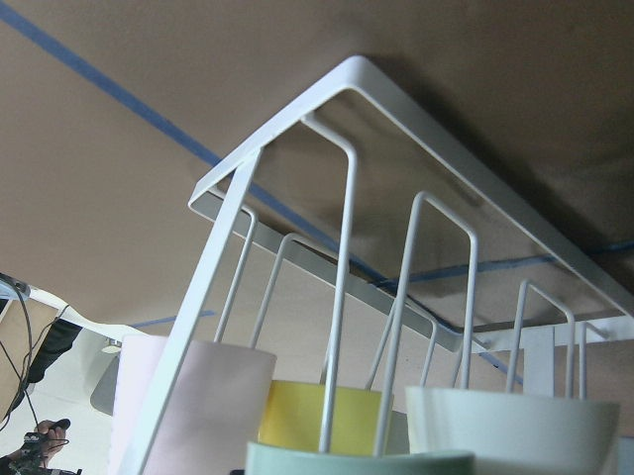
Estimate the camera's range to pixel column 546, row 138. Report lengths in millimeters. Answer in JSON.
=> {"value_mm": 164}
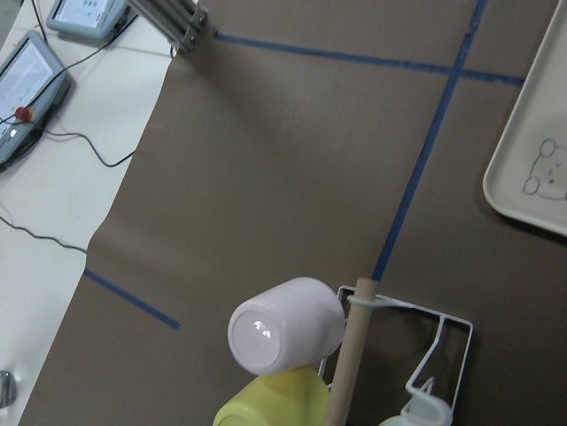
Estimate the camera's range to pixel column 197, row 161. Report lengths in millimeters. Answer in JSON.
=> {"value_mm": 542}
